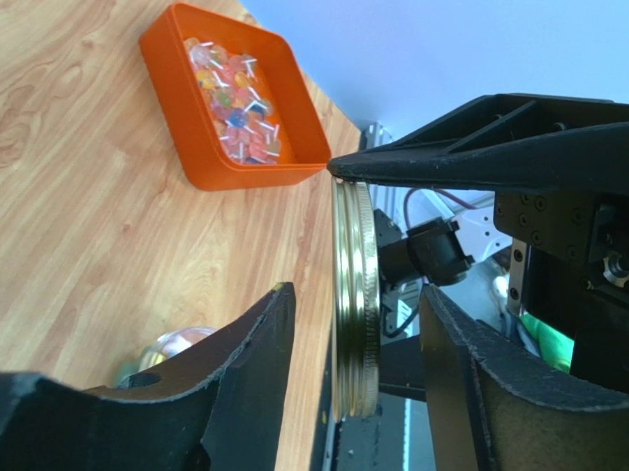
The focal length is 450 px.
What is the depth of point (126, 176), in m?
0.404
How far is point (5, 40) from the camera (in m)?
0.359
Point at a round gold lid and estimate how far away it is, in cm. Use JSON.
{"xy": [357, 319], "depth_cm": 12.3}
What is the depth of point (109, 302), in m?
0.355
